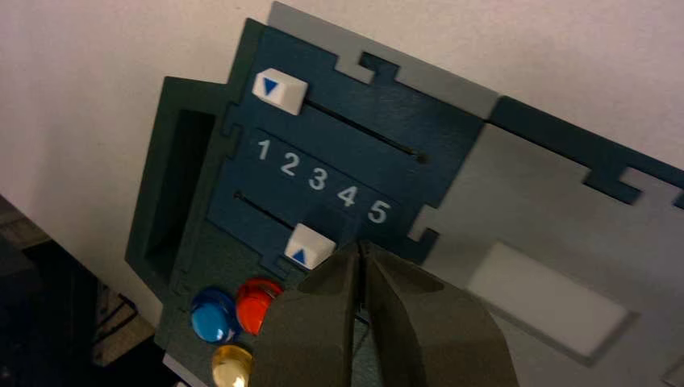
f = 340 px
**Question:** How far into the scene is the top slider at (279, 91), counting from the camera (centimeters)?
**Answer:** Depth: 13.3 cm.

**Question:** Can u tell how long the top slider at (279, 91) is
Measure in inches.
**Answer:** Around 0.8 in long.

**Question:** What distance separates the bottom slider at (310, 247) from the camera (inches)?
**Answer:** Depth: 5.6 in.

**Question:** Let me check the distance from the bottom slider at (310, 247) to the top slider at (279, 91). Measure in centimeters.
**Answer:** roughly 6.4 cm

